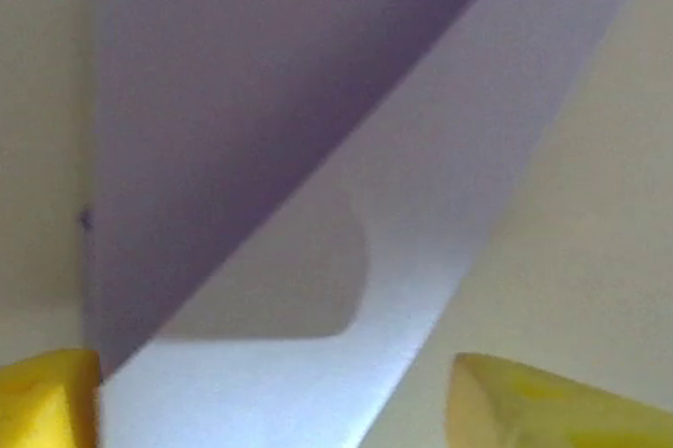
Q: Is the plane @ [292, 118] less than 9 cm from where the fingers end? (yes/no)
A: yes
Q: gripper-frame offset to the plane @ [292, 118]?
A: 0.2 cm to the right, 2.9 cm up and 2.2 cm forward
